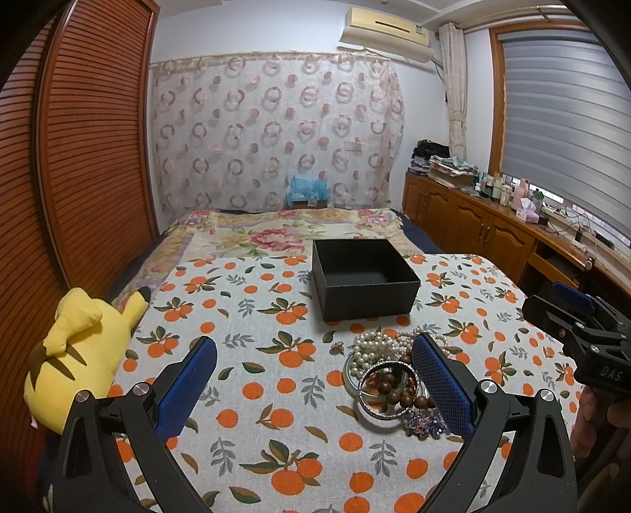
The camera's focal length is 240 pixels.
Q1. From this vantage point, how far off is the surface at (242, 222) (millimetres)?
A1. 1396 millimetres

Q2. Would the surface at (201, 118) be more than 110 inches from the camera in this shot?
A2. No

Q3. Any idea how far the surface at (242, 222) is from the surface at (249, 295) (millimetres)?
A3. 1140 millimetres

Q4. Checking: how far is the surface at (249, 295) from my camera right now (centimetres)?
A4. 35.3 centimetres

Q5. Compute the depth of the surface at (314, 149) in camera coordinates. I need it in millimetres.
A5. 2001 millimetres

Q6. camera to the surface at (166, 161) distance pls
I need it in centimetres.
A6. 175.0 centimetres

